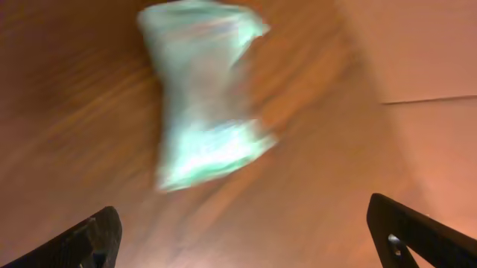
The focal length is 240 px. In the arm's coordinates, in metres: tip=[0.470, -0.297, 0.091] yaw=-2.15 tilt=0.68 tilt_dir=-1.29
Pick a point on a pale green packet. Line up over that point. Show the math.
Pale green packet: at (205, 97)
Going straight down, the gripper lands at: (177, 187)
Error right in the image ≈ 0.019 m
Error up in the image ≈ 0.068 m
Image right, in the arm's axes = (cos(yaw), sin(yaw)) = (cos(-2.15), sin(-2.15)) = (-0.547, -0.837)
Image up, in the arm's axes = (-sin(yaw), cos(yaw)) = (0.837, -0.547)
Move = error right · image right + error up · image up = 0.019 · (-0.547, -0.837) + 0.068 · (0.837, -0.547) = (0.047, -0.053) m
Goal = tip + move = (0.470, -0.297) + (0.047, -0.053) = (0.517, -0.350) m
Distance to move = √(0.047² + (-0.053)²) = 0.071 m
Lined up already (within 0.02 m)? 0.071 ≥ 0.02, so no
